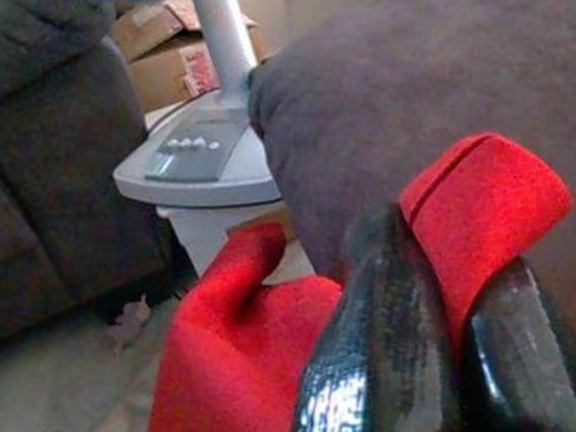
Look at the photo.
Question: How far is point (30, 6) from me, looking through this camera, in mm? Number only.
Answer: 780

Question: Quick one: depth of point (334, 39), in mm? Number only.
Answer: 301

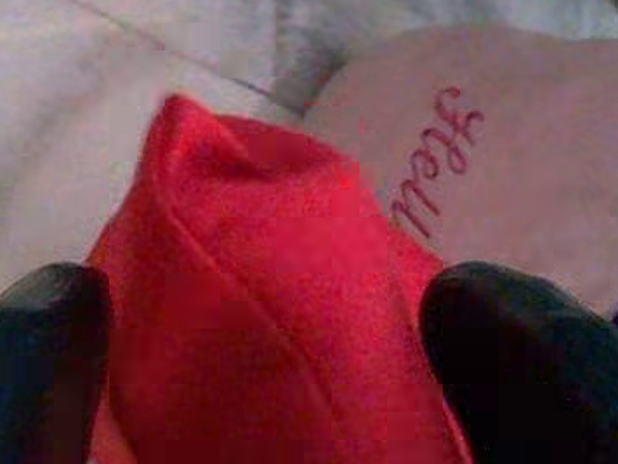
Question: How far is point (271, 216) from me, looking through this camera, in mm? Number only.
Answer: 99

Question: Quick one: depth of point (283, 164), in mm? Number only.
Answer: 110

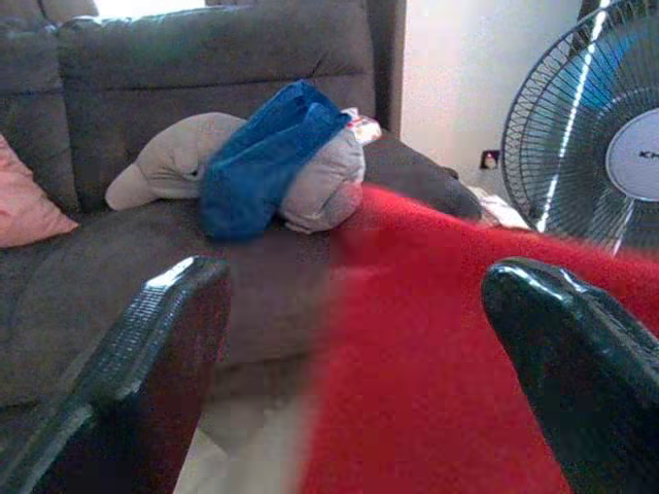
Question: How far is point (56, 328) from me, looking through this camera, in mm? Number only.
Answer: 782

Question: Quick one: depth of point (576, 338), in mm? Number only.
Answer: 70

